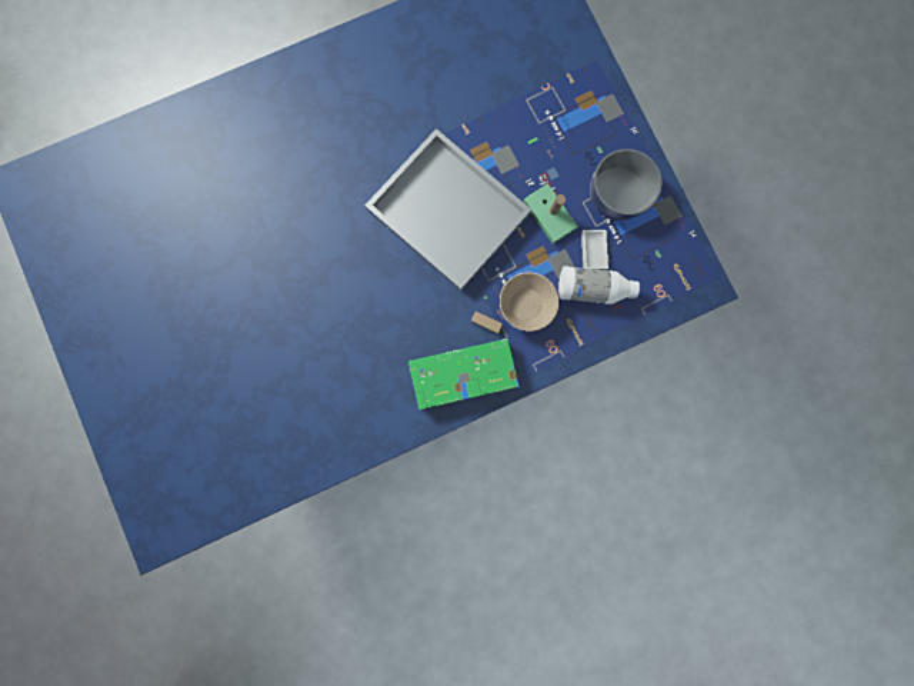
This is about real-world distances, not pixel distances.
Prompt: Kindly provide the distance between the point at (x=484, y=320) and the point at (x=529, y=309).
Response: 3.3 in

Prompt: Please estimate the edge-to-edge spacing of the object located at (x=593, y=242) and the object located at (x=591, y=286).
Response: 0.3 in

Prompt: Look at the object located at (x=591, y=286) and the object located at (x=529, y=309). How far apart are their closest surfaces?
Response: 0.3 in

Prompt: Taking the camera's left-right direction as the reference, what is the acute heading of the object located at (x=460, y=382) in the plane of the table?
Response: 13 deg

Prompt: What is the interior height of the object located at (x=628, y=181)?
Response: 2.1 in

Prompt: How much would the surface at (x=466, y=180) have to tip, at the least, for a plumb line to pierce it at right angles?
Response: 0 deg

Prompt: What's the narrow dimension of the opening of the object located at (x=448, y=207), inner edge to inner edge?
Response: 6.9 in

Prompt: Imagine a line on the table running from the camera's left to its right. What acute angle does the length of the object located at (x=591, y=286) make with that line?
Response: 6 deg

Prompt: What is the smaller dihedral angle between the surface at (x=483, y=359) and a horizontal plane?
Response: 0 deg

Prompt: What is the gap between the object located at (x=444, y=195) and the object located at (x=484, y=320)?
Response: 1.8 in

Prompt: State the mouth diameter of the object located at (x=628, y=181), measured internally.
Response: 4.5 in

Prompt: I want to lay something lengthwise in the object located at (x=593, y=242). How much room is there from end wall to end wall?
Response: 2.6 in

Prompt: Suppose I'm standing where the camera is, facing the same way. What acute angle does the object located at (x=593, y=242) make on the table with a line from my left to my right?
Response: 88 deg

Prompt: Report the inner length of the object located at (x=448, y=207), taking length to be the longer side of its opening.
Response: 8.4 in

